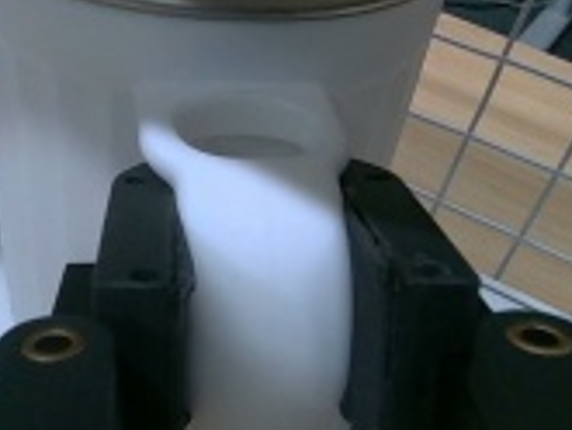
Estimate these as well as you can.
**For this image, determine the depth of the white mug at (x=199, y=43).**
8.2 cm

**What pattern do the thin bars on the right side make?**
A wire grid

**How far off is point (x=22, y=32) from whoever took this picture?**
8.7 cm

**Is point (x=60, y=136) nearer to the point the photo was taken from than point (x=105, y=372)?**
nope

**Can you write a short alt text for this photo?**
A robot gripper's black fingers on either side of the handle of a white container.

**Estimate depth: point (x=556, y=379).**
6.7 cm

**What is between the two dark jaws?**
A smooth white handle-like part is between the two dark jaws.

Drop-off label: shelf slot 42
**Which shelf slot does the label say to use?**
Slot 42

